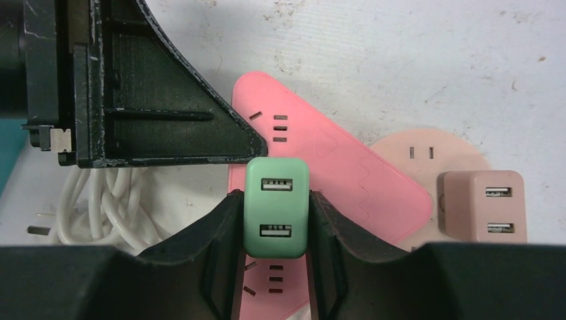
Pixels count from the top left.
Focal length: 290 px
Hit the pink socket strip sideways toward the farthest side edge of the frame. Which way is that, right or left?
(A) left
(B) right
(A)
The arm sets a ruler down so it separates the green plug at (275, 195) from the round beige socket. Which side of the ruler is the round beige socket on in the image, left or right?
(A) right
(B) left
(A)
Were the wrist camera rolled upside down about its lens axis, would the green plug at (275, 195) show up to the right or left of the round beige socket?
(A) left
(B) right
(B)
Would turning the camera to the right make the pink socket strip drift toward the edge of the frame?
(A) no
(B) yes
(A)
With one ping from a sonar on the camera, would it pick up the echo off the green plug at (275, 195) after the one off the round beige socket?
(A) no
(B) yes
(A)
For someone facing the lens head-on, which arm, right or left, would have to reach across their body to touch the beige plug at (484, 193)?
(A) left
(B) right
(B)
